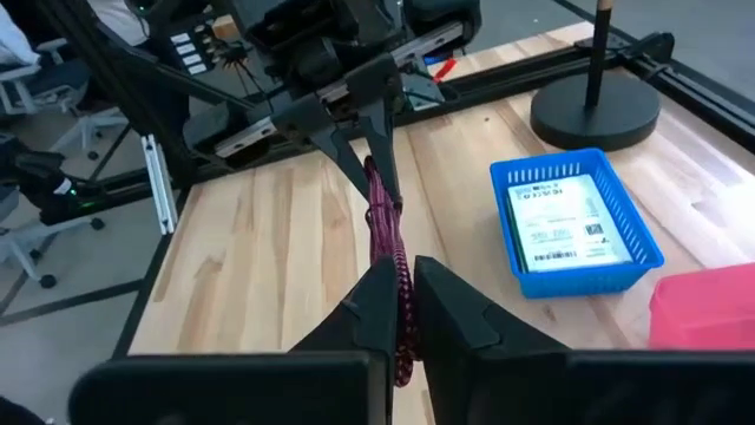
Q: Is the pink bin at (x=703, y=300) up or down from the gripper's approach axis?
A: down
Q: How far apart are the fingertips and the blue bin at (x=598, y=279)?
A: roughly 28cm
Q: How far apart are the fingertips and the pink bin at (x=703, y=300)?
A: roughly 30cm
